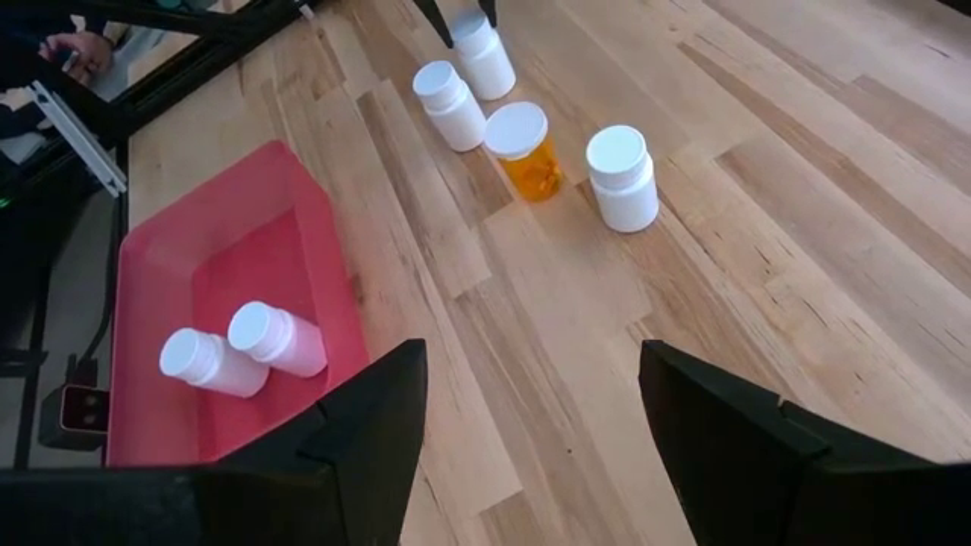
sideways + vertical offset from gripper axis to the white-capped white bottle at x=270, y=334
The in-plane displacement from the gripper axis to the white-capped white bottle at x=270, y=334 amounts to 165mm to the left and 103mm down.
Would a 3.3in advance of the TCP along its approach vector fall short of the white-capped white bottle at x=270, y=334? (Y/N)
Y
